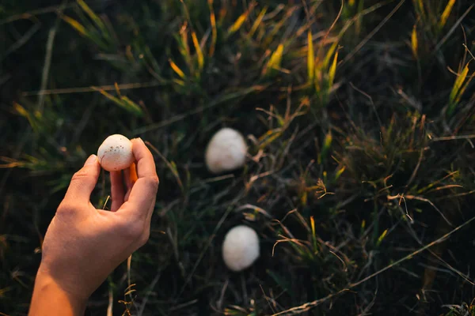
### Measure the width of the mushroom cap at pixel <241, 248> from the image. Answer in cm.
4.8 cm

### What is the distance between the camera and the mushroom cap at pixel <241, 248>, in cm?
60.0 cm

